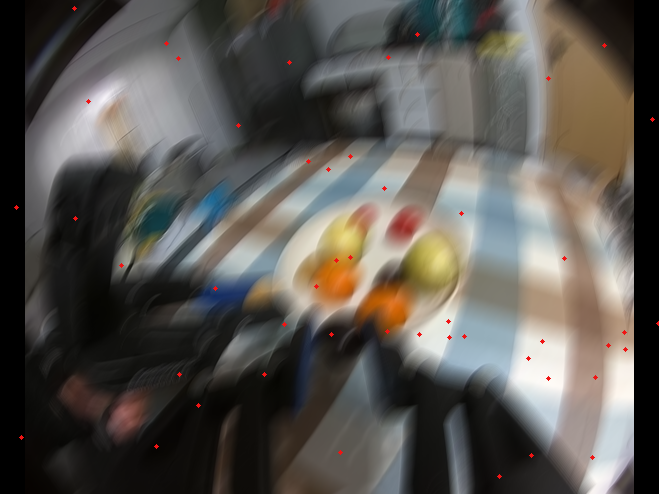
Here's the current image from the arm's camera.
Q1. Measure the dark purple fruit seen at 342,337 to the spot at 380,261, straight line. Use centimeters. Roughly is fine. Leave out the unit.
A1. 15

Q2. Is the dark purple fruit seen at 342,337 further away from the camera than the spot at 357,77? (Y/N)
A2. N

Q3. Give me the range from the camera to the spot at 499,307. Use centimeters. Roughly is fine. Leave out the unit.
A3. 18

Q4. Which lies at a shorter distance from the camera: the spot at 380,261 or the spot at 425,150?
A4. spot at 380,261

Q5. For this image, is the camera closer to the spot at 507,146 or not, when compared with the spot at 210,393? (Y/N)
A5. N

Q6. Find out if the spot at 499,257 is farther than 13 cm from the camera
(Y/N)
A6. Y

